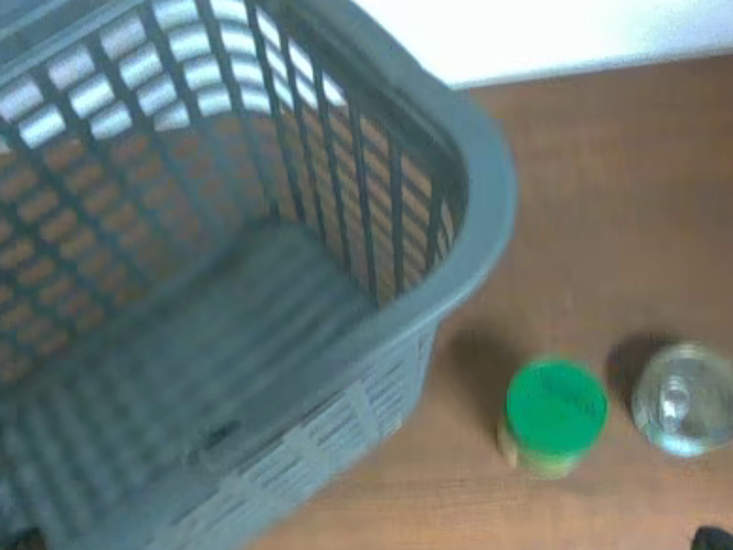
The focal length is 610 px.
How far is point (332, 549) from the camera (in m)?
0.466
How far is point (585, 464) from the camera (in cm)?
46.8
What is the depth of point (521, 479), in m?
0.470
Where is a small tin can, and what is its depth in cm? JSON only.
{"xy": [690, 392], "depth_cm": 44.8}
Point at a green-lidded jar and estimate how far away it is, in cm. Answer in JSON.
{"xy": [556, 404], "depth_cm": 40.5}
